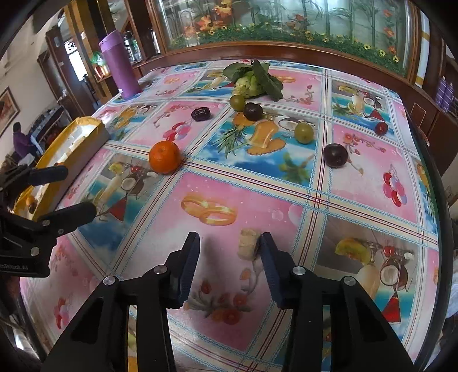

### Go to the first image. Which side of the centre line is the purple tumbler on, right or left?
left

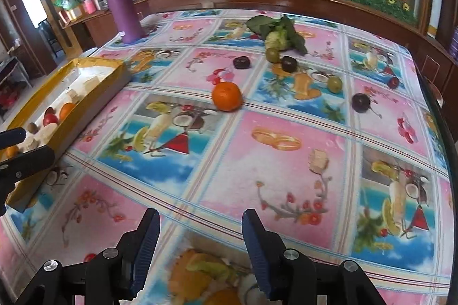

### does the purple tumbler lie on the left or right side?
left

